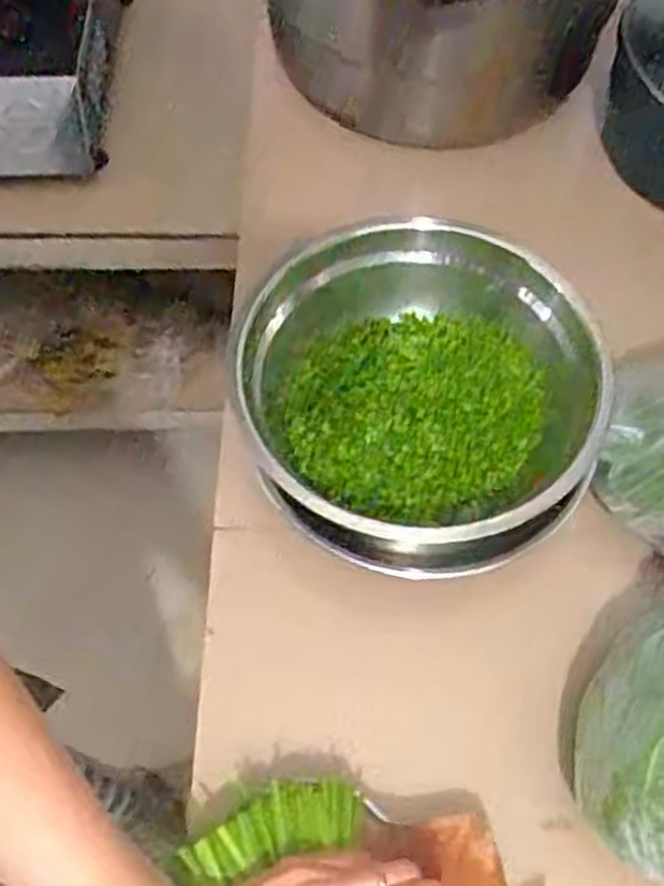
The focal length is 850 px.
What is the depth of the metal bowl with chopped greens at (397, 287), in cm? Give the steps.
Opposite edges: (233, 387), (612, 387)
Physical span ≈ 24.0 cm
Span in the image = 612 − 233 = 379 px
Depth = focal length × physical span ÷ span in the image = 850 × 24.0 ÷ 379 = 53.8 cm
